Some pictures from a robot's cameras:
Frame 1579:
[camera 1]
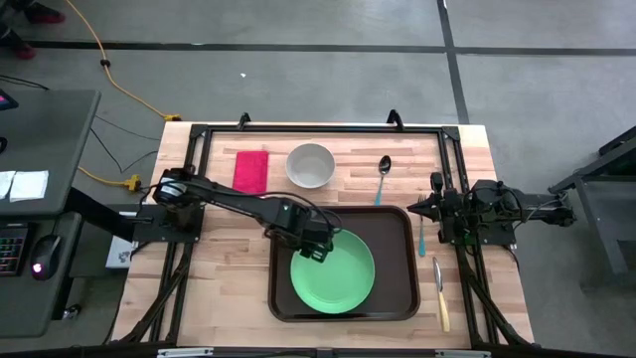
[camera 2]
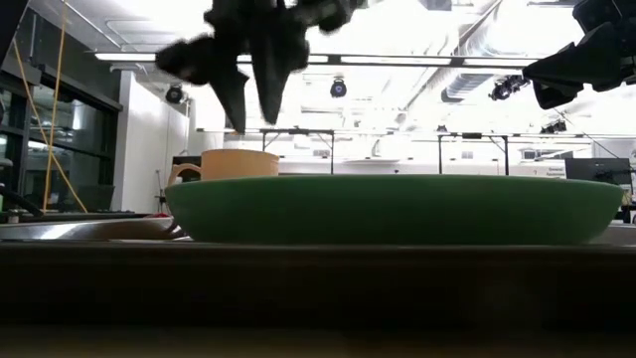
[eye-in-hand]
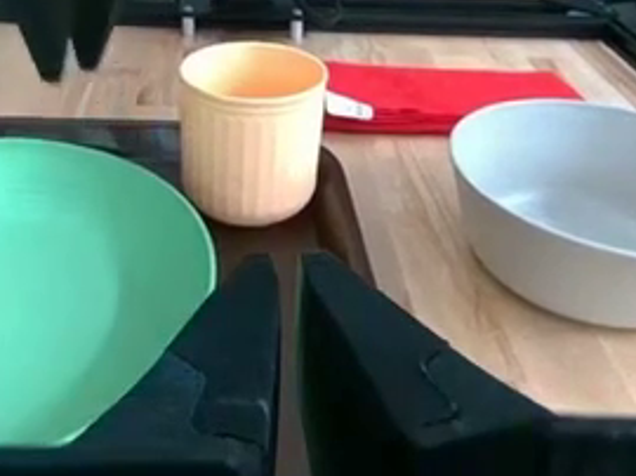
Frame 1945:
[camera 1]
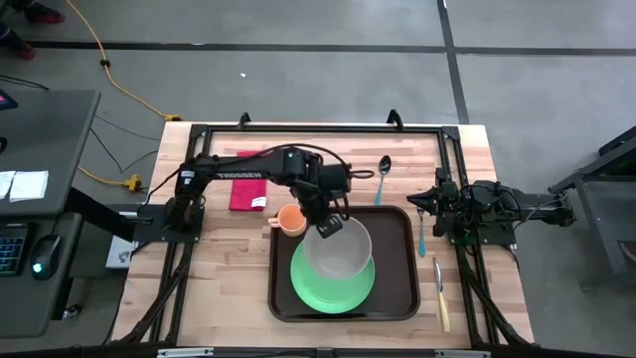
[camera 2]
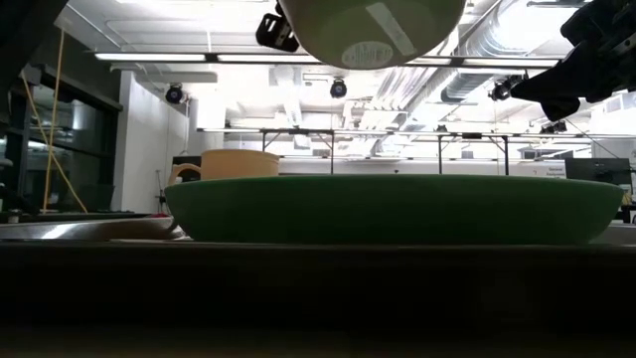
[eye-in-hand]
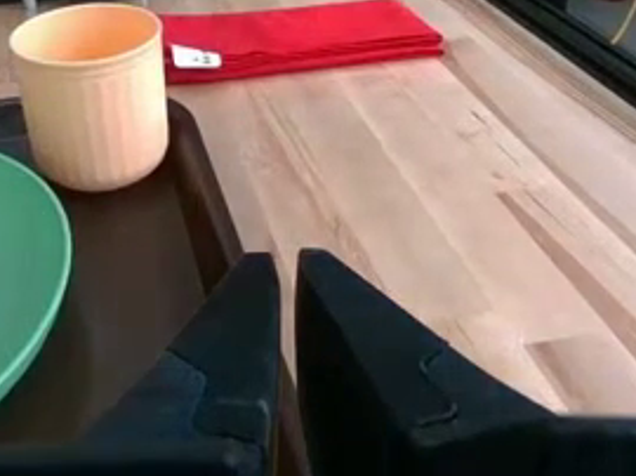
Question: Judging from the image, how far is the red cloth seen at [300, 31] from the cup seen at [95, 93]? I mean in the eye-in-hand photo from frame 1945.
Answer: About 275 millimetres.

